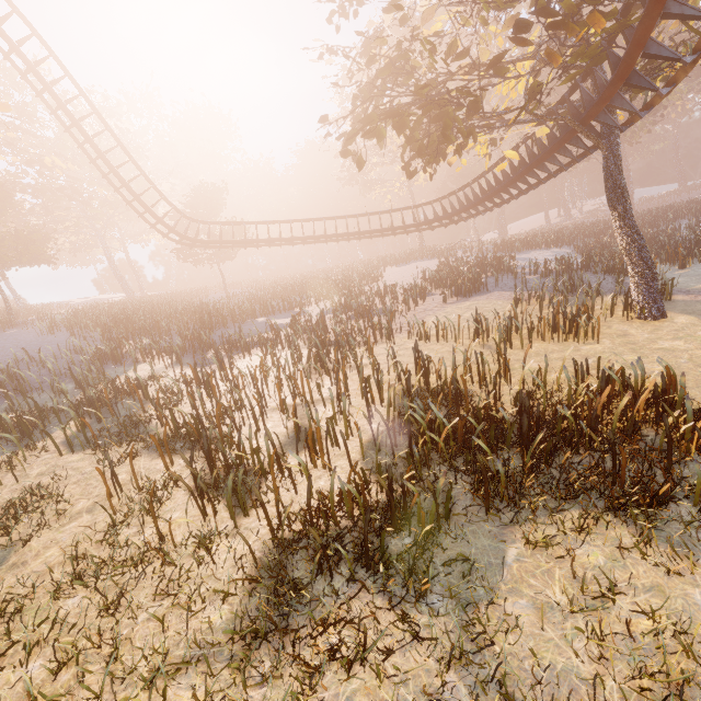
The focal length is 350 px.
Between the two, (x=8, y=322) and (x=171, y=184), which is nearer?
(x=8, y=322)

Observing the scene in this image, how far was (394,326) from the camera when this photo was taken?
16.2 meters

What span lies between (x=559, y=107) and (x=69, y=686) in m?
18.9

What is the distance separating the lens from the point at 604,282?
1789cm

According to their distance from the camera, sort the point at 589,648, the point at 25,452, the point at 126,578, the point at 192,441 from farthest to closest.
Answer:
1. the point at 25,452
2. the point at 192,441
3. the point at 126,578
4. the point at 589,648

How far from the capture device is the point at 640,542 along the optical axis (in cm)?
463

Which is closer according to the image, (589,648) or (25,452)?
(589,648)

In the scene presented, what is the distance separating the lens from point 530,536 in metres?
5.17

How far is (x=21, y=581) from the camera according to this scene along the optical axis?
18.7 feet

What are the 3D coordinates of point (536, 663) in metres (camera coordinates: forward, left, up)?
(3.77, -2.00, -3.36)

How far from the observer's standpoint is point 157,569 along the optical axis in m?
5.50

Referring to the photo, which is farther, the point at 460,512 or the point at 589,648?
the point at 460,512

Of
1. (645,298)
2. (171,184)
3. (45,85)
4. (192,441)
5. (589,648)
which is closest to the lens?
(589,648)

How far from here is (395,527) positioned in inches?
209

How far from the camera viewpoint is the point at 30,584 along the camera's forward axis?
560cm

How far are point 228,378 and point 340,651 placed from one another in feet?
30.9

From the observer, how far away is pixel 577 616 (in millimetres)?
4133

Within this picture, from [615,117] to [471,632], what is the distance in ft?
48.2

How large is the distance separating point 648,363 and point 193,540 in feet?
37.1

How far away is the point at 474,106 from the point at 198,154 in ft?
197

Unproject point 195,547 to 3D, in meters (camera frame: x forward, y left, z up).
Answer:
(5.34, 2.36, -3.00)

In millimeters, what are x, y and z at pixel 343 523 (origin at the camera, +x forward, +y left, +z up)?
(5773, 117, -2842)

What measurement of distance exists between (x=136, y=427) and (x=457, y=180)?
171ft
